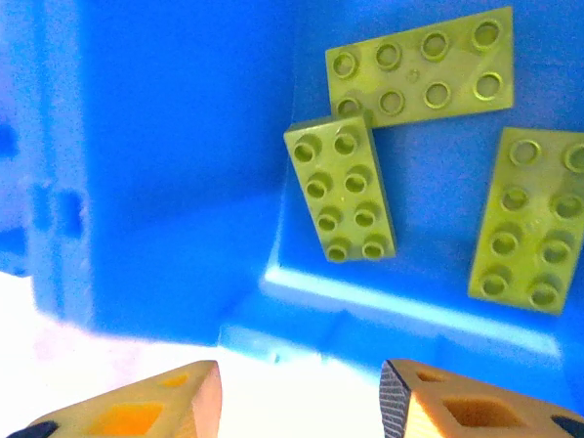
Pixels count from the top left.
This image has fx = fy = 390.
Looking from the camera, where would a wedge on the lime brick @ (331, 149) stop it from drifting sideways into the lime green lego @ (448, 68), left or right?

Right

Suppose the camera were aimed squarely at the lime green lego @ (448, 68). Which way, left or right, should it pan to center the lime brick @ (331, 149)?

Left

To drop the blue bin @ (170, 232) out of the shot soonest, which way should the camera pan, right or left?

Right

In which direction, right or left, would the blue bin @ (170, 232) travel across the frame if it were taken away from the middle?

Left

